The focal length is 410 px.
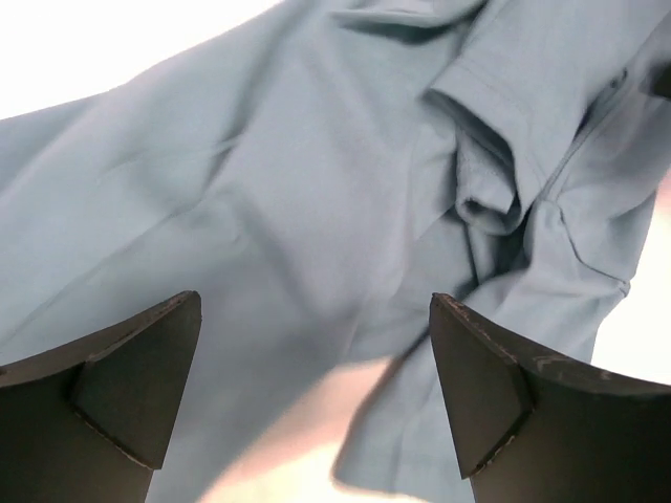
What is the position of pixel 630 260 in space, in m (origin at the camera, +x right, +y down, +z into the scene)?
(0.212, 0.003, 0.285)

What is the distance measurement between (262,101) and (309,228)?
0.07 m

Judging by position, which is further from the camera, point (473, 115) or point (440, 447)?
point (440, 447)

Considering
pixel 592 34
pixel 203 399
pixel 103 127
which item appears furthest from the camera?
pixel 592 34

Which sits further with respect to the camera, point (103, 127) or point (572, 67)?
point (572, 67)

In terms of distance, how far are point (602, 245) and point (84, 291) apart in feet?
1.03

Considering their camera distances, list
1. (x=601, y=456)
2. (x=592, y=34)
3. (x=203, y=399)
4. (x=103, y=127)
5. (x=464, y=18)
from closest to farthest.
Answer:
(x=601, y=456) < (x=103, y=127) < (x=203, y=399) < (x=464, y=18) < (x=592, y=34)

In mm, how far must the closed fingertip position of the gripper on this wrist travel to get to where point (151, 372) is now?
59

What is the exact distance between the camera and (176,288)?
0.20 m

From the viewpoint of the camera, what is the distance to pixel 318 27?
219mm

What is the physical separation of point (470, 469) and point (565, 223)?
198mm

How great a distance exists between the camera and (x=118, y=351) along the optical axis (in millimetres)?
94

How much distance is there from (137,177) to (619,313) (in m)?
0.34

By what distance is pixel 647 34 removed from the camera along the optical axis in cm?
27.8

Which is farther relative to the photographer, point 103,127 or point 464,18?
point 464,18

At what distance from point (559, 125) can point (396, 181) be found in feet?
0.35

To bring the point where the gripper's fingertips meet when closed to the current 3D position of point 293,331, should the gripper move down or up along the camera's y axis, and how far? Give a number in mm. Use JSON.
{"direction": "down", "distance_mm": 24}

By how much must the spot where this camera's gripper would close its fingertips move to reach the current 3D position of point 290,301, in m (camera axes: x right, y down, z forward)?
(-0.014, 0.008, 0.072)

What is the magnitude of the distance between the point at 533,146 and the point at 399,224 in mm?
89

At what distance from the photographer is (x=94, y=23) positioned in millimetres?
190

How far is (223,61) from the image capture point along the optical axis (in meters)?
0.21

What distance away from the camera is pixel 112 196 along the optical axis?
7.58 inches

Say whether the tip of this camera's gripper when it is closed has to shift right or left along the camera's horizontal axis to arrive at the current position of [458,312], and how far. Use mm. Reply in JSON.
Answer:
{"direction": "right", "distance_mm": 43}

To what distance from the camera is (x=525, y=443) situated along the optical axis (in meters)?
0.08

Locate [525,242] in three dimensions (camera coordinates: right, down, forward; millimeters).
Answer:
(118, -8, 245)

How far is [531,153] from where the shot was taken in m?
0.23

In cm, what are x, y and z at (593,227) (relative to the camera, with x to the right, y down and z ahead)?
(17.7, -1.8, 27.0)
